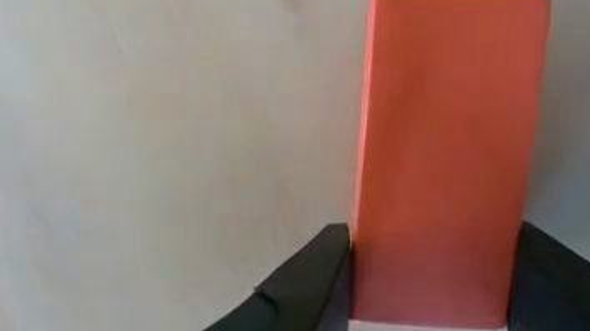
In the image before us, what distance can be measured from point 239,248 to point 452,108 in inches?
2.69

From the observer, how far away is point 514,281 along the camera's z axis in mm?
88

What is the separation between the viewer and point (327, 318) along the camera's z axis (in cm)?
7.6

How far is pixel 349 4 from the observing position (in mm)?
119

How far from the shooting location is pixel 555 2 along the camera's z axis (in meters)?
0.11

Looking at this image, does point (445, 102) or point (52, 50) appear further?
point (52, 50)

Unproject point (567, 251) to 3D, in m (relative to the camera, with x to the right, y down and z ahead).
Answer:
(0.046, 0.015, 0.086)

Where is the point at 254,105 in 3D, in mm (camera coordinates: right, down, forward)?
(-9, -14, 127)

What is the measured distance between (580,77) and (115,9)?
0.11 metres

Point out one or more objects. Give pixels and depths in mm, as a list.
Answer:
- red rectangular block [449, 153]: 86 mm

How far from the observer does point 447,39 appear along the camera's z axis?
0.08 meters

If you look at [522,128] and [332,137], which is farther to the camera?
[332,137]

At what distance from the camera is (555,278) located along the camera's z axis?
75 mm

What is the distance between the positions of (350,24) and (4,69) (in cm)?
8.3

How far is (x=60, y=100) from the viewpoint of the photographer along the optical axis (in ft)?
0.45

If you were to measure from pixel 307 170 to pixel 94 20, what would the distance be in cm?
6.0

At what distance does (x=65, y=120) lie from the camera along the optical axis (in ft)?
0.45

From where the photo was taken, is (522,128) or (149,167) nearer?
(522,128)
